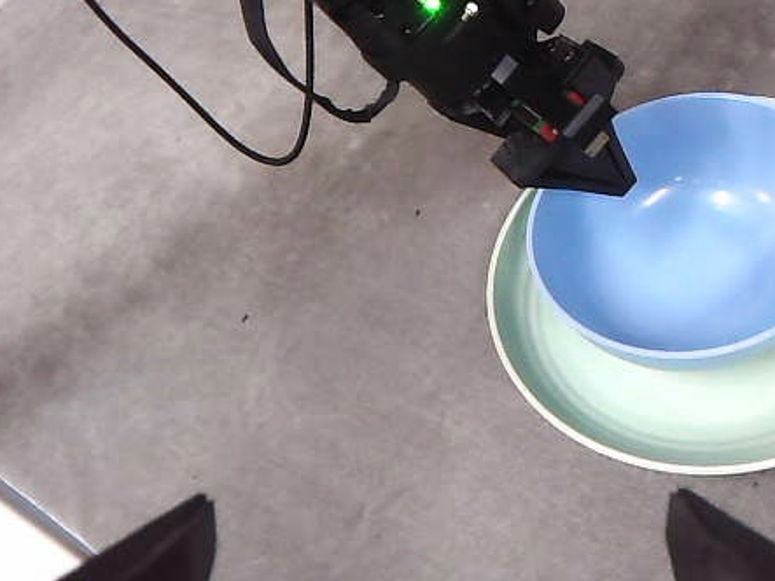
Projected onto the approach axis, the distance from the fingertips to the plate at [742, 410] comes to 20.4 cm.
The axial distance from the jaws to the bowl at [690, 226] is 28.6 cm.
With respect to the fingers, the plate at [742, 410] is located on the right.
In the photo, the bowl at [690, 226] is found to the right of the gripper.
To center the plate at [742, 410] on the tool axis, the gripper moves 13.1 cm to the right and 8.6 cm down.
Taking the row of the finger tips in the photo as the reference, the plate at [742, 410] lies above it.
